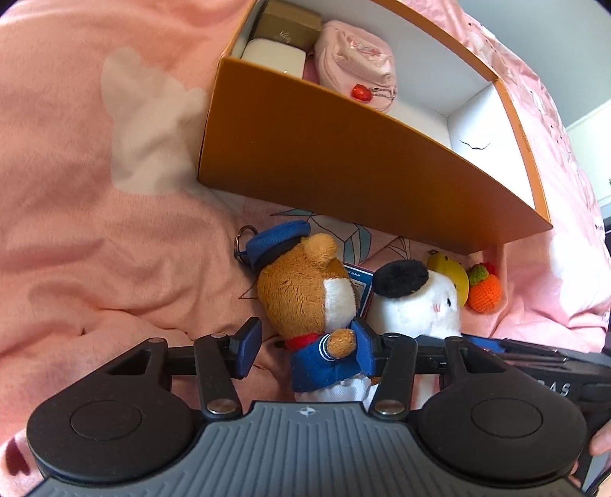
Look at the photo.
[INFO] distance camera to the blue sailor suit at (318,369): 0.13 m
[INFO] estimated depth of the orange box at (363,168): 0.16 m
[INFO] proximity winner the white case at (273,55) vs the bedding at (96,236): The bedding
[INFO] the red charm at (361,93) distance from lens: 0.22 m
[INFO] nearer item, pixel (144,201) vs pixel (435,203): Pixel (144,201)
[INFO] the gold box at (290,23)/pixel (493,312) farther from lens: Pixel (493,312)
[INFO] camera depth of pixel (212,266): 0.16 m
